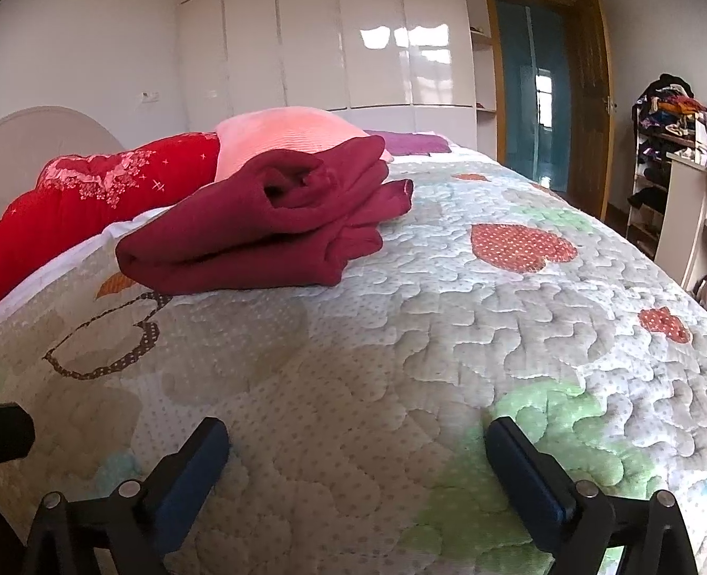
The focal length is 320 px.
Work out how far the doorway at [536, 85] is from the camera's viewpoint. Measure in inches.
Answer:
89.0 inches
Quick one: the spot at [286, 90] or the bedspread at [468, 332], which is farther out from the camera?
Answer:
the spot at [286, 90]
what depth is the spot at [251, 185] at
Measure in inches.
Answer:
6.7 inches
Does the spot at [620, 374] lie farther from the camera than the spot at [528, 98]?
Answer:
no
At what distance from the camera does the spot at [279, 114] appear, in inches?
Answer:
28.1 inches
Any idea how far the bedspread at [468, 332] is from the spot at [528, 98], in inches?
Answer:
129.1 inches
